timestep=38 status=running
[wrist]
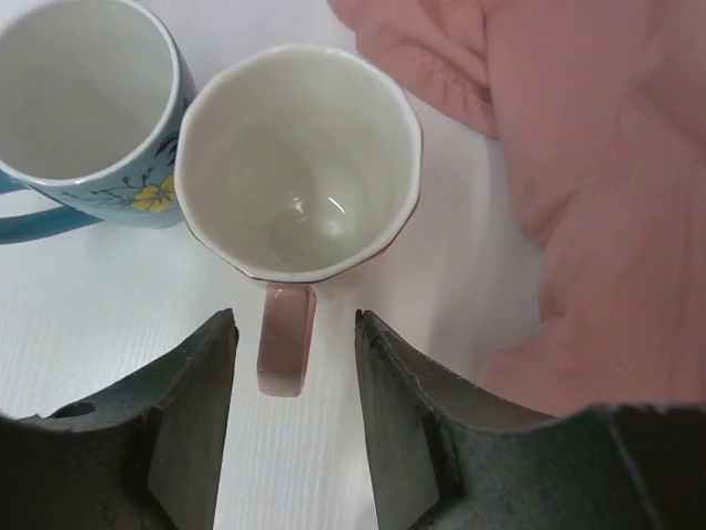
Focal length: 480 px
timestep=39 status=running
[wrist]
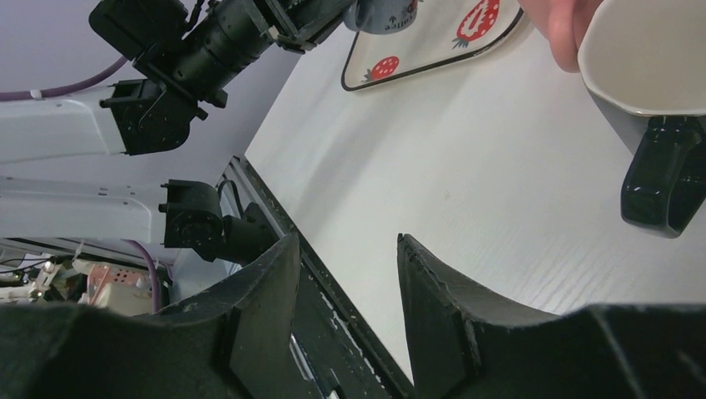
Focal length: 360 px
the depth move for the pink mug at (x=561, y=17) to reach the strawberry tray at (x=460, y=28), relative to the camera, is farther
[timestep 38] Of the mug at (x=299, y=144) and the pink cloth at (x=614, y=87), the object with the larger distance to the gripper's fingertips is the pink cloth.
